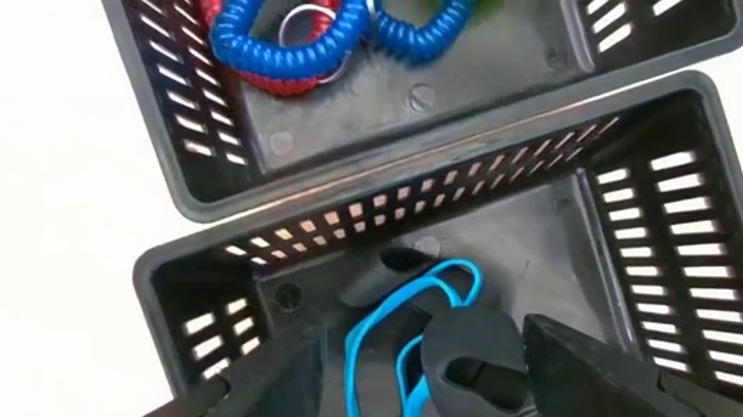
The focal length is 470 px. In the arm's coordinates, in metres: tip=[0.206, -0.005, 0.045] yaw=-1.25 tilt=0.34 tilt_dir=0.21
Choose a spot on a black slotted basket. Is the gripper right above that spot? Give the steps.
Black slotted basket: at (649, 245)
Where the gripper would land: (412, 307)
Gap right in the image ≈ 0.078 m
Gap up in the image ≈ 0.022 m
Image right, in the arm's axes = (cos(yaw), sin(yaw)) = (cos(-1.25), sin(-1.25)) = (0.315, -0.949)
Image up, in the arm's axes = (-sin(yaw), cos(yaw)) = (0.949, 0.315)
Move = gap right * image right + gap up * image up = 0.078 * (0.315, -0.949) + 0.022 * (0.949, 0.315) = (0.045, -0.067) m
Target = tip + move = (0.206, -0.005) + (0.045, -0.067) = (0.251, -0.072) m
Length of the move = sqrt(0.045^2 + (-0.067)^2) = 0.081 m
Lined up (within 0.02 m)? 0.081 >= 0.02, so no
